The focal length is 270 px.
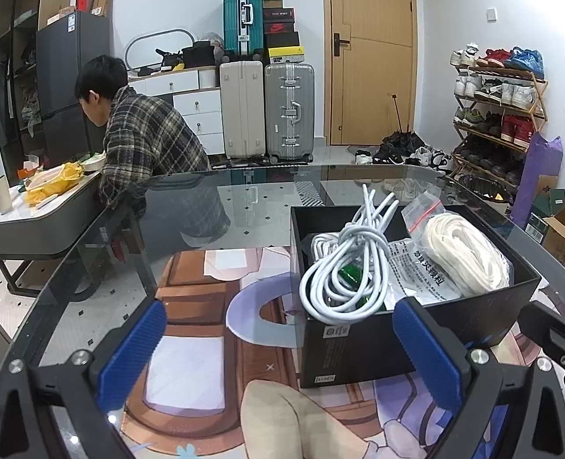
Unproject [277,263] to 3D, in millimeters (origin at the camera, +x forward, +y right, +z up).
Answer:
(275, -5, -35)

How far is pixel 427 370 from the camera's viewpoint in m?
0.075

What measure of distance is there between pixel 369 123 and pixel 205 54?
1590mm

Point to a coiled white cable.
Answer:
[344, 279]

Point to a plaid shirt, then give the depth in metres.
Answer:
(145, 142), 0.685 metres

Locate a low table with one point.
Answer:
[40,213]

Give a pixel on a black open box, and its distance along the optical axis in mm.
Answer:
(375, 337), 131 mm

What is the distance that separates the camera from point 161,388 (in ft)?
0.495

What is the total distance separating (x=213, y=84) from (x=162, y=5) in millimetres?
1018

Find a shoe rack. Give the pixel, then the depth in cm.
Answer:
(498, 111), 118.2 cm

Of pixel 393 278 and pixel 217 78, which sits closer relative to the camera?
pixel 393 278

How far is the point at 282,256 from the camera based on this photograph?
287mm

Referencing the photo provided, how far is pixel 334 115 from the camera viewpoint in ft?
7.479

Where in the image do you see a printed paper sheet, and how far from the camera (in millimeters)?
(423, 275), 173 millimeters

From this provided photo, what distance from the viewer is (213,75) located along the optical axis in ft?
5.341

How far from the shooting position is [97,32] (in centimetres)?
137.8

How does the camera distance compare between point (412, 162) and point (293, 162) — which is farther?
point (293, 162)

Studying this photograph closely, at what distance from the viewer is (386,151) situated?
6.336 ft

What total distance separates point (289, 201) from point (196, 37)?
83.68 inches

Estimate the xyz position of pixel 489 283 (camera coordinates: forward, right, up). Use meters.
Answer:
(0.140, 0.138, -0.038)

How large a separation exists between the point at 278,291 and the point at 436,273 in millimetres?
135

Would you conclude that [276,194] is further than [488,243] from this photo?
Yes

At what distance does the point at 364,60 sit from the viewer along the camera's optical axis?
2.012 meters
